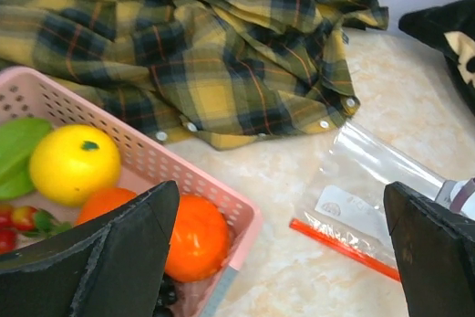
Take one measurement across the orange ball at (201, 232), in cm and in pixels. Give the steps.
True size ≈ 7.6 cm
Edges: (191, 281), (209, 201)
Apparent size = √((209 - 191)² + (281 - 201)²) = 82 px
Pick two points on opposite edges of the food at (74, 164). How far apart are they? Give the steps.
True size ≈ 6.8 cm
Edges: (55, 131), (91, 193)
Apparent size = √((91 - 55)² + (193 - 131)²) = 72 px
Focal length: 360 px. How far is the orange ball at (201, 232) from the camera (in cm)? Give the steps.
Distance = focal length · true size / apparent size = 360 · 7.6 / 82 = 33.4 cm
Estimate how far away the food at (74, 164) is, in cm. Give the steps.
Distance = focal length · true size / apparent size = 360 · 6.8 / 72 = 34.0 cm
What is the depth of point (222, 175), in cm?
44.8
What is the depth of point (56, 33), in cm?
43.7
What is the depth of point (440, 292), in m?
0.097
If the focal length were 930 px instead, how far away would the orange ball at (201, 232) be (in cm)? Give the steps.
Distance = focal length · true size / apparent size = 930 · 7.6 / 82 = 86.2 cm
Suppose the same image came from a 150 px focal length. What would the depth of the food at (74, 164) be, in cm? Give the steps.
Distance = focal length · true size / apparent size = 150 · 6.8 / 72 = 14.2 cm
